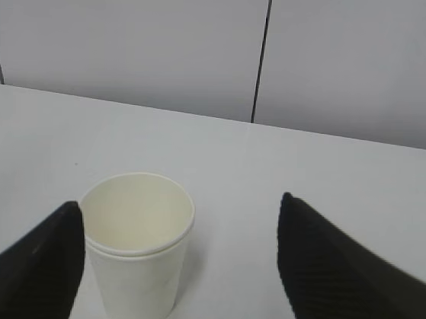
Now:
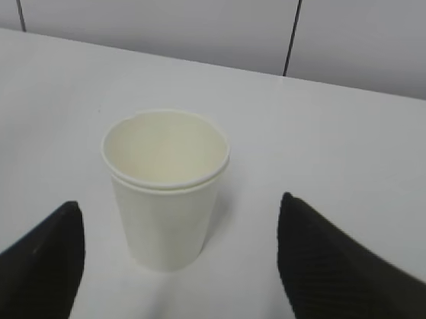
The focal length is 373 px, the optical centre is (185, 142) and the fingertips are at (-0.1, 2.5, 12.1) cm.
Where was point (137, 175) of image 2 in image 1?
[112, 242]
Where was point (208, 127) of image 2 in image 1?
[176, 190]
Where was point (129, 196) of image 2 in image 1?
[105, 263]
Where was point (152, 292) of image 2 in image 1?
out of view
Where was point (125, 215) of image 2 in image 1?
[102, 280]
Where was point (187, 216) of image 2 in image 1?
[158, 277]
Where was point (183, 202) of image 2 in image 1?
[154, 266]
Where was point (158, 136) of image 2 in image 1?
[132, 199]
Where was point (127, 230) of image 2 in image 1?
[104, 293]
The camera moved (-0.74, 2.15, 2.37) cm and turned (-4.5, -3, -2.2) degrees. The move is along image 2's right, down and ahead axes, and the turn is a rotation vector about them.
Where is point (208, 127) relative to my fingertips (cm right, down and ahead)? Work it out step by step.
In image 1: (176, 190)
Lens distortion: small
Without the rotation = (176, 190) rotated by (4.5, 3, 2.2) degrees = (194, 160)
Parallax in y = 160 - 127 = 33 px
Pixels from centre = 160 - 142 = 18 px
Depth = (focal length · move down - pixels from centre · move ahead) / parallax = (373 · 2.15 - 18 · 2.37) / 33 = (801.95 - 42.66) / 33 = 759.29 / 33 = 23.0 cm
Right of the camera = (x - centre x) · depth / focal length = (208 - 185) · 23.0 / 373 = 1.4 cm
Down from the camera = (y - centre y) · depth / focal length = (127 - 142) · 23.0 / 373 = -0.9 cm
From the fingertips = (right, down, depth) - fingertips = (1.4, -0.9, 23.0) - (-0.1, 2.5, 12.1) = (1.5, -3.4, 10.9) cm
Between the fingers? no
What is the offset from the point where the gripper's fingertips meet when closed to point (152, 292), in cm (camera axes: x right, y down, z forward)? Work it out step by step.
In image 1: out of view, so can't triangulate
Depth by eye ≈ 23.1 cm
Right of the camera = (x - centre x) · depth / focal length = (152 - 185) · 23.1 / 373 = -2.0 cm
Down from the camera = (y - centre y) · depth / focal length = (292 - 142) · 23.1 / 373 = 9.3 cm
From the fingertips = (right, down, depth) - fingertips = (-2.0, 9.3, 23.1) - (-0.1, 2.5, 12.1) = (-1.9, 6.8, 11.0) cm
Between the fingers? no
